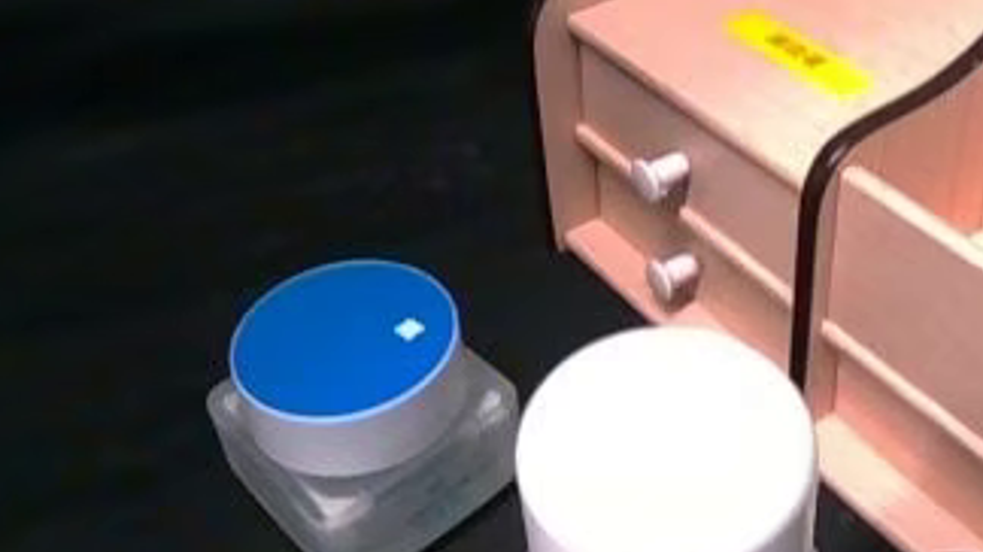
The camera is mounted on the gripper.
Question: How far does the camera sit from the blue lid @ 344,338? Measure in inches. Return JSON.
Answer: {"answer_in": 11.1}

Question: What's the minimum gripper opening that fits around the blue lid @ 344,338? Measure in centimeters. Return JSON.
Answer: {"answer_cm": 5.3}

